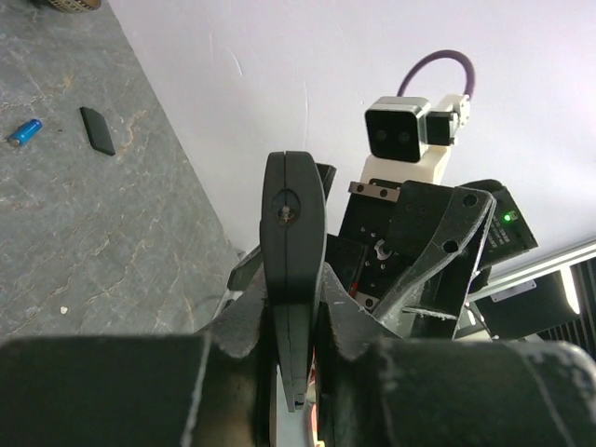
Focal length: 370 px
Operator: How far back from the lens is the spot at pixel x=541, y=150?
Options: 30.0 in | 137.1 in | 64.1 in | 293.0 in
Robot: 30.0 in
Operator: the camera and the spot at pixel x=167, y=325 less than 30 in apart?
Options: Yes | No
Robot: Yes
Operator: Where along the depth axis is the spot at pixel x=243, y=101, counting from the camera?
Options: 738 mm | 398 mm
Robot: 738 mm
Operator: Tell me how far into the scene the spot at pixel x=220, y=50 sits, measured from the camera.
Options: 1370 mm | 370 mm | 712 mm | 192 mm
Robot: 712 mm
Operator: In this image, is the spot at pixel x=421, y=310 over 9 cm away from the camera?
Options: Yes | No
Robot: Yes
